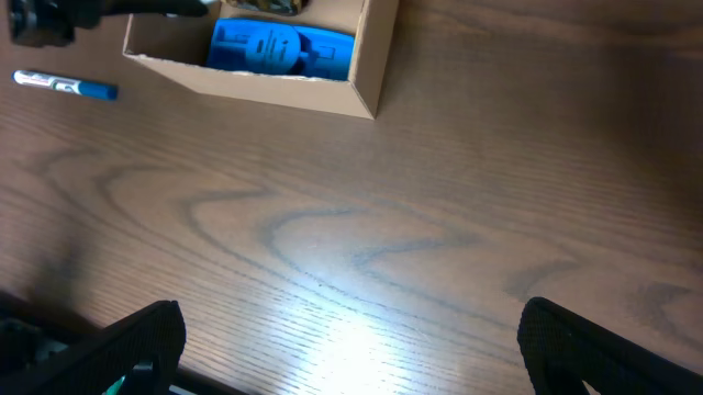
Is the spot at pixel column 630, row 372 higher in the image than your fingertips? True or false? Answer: false
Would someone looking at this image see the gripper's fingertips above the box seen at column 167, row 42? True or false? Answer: false
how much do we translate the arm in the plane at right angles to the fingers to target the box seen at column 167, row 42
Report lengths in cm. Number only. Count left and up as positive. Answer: [+16.4, +6.5]
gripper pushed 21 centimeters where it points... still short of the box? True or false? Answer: true
